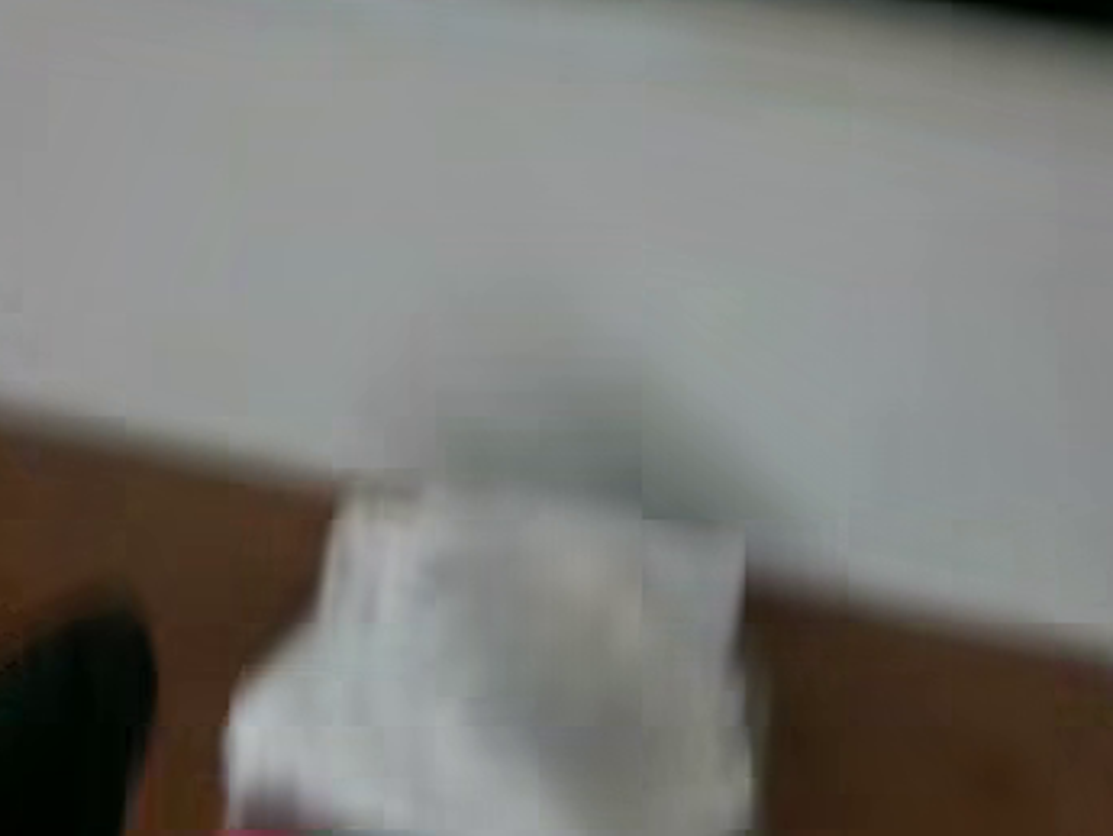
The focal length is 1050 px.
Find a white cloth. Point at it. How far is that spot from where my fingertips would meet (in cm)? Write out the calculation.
Where the fingertips would meet: pixel (639, 647), depth ≈ 9.5 cm
White cloth: pixel (498, 676), depth ≈ 47.6 cm
Forward = object depth - fingertip depth = 47.6 - 9.5 = 38.1 cm
Right of the fingertips ≈ -6.8 cm
Down from the fingertips ≈ 14.8 cm
Total distance = √(forward² + right² + down²) = √(38.1² + (-6.8)² + 14.8²) = 41.4 cm
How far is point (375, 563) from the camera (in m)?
0.528
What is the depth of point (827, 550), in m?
0.687
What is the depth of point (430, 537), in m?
0.537
